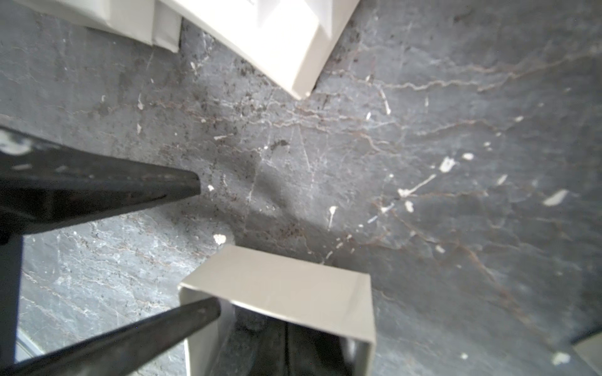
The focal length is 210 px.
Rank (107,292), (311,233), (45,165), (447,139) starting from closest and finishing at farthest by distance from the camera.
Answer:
(45,165) → (447,139) → (311,233) → (107,292)

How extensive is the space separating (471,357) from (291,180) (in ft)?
0.353

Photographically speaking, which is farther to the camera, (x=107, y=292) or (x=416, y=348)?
(x=107, y=292)

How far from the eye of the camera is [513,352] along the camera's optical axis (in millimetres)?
88

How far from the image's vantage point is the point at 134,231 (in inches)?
5.31

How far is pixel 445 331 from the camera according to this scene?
3.68 inches

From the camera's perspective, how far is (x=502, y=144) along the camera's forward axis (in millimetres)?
77

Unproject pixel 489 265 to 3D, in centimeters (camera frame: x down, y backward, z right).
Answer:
(2.9, -8.5, 8.1)

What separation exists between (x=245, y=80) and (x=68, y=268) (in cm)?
19.2

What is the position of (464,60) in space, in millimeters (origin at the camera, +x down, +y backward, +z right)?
(-43, -76, 63)

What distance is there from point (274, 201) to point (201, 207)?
44 millimetres

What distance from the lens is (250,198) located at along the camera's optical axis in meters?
0.109

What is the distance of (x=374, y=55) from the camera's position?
0.273ft

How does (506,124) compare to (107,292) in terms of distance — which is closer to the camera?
(506,124)

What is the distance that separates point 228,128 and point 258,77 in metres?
0.027

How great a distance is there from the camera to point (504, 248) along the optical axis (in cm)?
8.2

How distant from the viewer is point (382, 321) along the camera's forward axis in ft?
0.330
